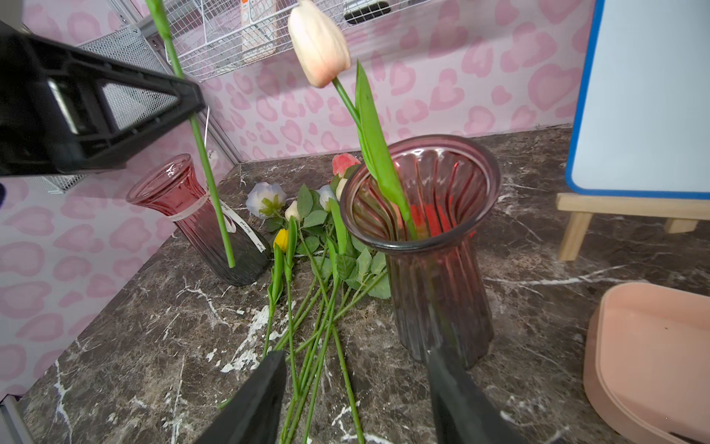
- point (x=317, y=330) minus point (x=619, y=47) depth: 148 millimetres
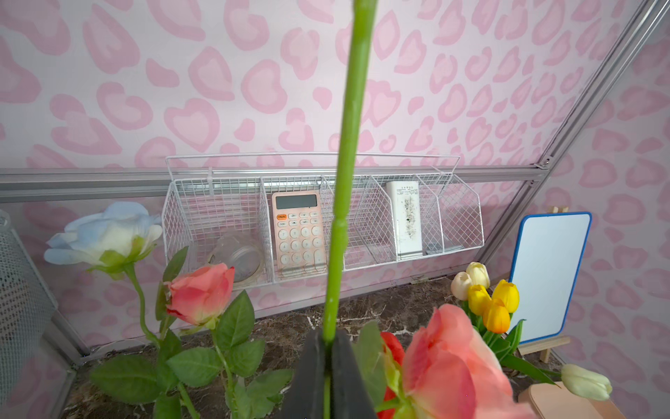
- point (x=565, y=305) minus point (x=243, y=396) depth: 318 millimetres
